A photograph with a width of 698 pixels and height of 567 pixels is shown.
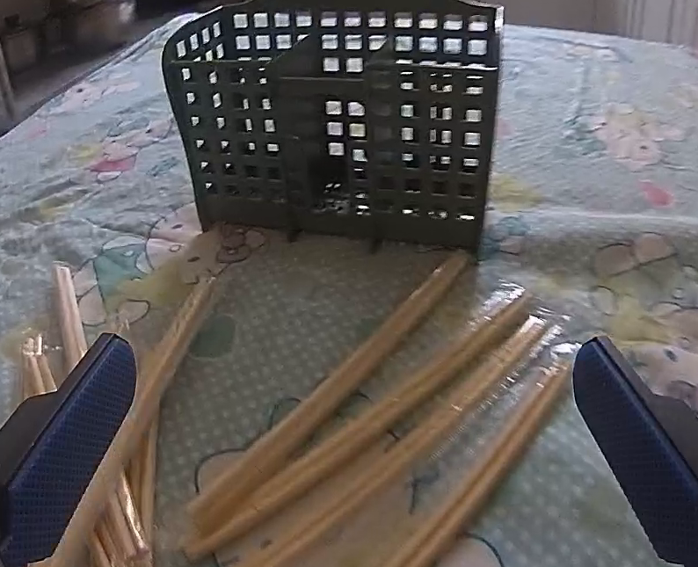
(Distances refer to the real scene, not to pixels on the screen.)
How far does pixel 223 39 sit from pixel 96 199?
0.493ft

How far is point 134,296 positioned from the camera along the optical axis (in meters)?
0.280

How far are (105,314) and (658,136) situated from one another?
0.432m

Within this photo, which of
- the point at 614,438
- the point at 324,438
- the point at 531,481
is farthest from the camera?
the point at 324,438

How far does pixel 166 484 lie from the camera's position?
0.196 metres

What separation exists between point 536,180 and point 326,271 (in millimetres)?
161

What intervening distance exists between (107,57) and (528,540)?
132.8cm

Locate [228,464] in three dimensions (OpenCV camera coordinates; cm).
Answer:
(-4.7, 7.3, 20.3)

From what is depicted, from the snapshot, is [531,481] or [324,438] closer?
[531,481]

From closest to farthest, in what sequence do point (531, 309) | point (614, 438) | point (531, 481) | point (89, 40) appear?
point (614, 438)
point (531, 481)
point (531, 309)
point (89, 40)

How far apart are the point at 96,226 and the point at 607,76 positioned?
0.503 meters

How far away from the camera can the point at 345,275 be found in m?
0.288

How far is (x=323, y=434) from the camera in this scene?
0.214 m

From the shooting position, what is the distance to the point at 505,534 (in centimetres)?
17.4

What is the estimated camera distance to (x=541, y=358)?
23.2cm

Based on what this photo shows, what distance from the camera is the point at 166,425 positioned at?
0.218 metres

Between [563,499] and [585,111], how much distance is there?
14.38 inches

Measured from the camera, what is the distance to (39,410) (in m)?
0.081

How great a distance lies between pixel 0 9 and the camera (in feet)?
3.564

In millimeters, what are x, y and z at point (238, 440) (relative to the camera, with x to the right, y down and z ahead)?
(-45, 65, 212)

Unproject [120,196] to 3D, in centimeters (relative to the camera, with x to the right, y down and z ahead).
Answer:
(-16.4, -5.8, 36.0)

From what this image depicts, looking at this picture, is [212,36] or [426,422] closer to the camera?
[426,422]
